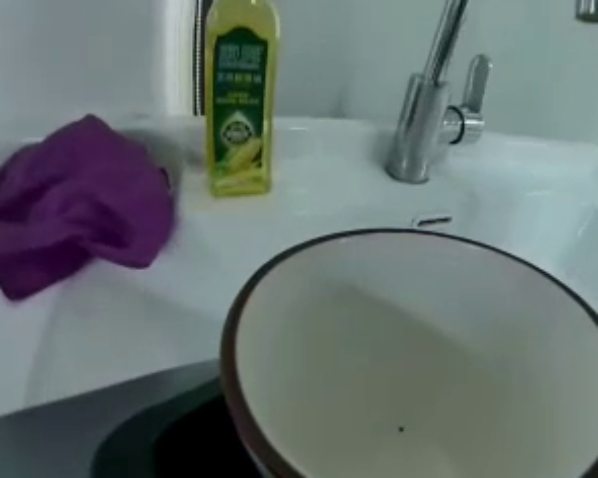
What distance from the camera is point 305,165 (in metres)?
0.300

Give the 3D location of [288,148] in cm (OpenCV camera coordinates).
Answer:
(-1.2, -8.7, 29.9)

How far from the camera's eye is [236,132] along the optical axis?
0.219m

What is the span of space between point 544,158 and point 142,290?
1.685 feet

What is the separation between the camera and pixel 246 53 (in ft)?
0.611

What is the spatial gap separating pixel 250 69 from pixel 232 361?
7.23 inches

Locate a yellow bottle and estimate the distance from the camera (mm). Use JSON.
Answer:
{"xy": [238, 59], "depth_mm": 188}

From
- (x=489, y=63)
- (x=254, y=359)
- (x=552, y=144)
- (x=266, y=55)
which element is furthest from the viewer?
(x=552, y=144)

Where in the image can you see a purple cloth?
[76, 205]

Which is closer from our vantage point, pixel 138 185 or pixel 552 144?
pixel 138 185

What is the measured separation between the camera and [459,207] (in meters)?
0.269

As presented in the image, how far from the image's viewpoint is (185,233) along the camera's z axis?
23.0 centimetres

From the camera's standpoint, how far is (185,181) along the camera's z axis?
10.03 inches

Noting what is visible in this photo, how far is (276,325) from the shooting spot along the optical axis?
0.283 ft

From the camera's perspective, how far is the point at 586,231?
30.6cm

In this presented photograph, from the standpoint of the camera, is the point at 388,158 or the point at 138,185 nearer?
the point at 138,185

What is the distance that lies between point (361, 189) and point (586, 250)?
1.153 feet

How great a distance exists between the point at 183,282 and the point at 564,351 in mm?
223

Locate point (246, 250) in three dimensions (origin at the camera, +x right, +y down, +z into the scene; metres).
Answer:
(-0.039, 0.008, 0.239)

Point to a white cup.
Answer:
(424, 383)
